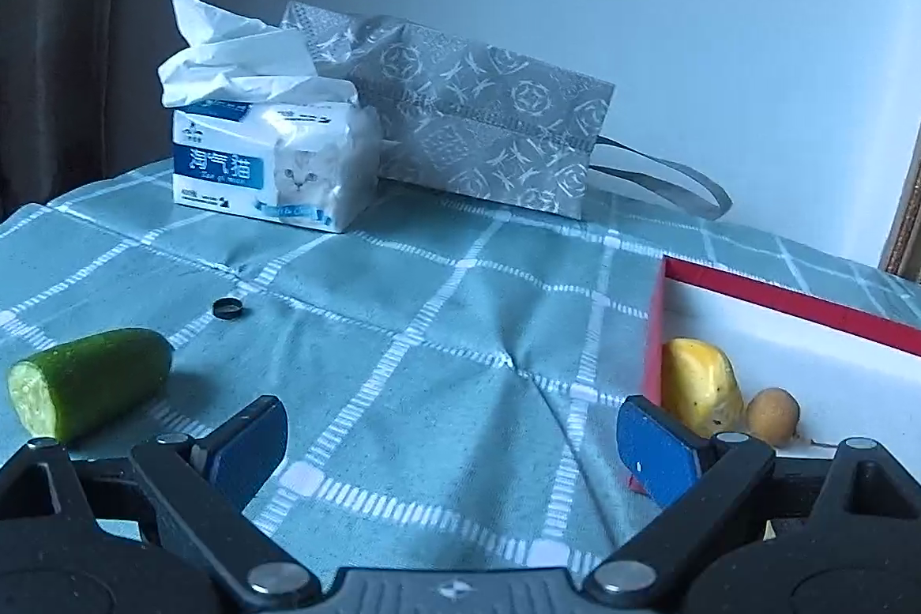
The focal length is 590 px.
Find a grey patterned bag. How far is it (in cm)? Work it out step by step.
Location: (475, 119)
Edge pixels: (481, 198), (523, 56)
Apparent size = sqrt((523 - 481)^2 + (198 - 56)^2) = 148 px
Real size ≈ 12.0 cm
Distance = focal length * real size / apparent size = 590 * 12.0 / 148 = 47.8 cm
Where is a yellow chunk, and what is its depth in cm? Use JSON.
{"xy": [698, 379], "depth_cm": 23.8}
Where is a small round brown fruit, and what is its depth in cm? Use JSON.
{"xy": [773, 412], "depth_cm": 23.1}
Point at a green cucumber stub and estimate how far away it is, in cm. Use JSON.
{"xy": [66, 390], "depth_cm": 16.8}
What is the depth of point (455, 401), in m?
0.247
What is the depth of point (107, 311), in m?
0.254
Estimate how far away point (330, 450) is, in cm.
20.8
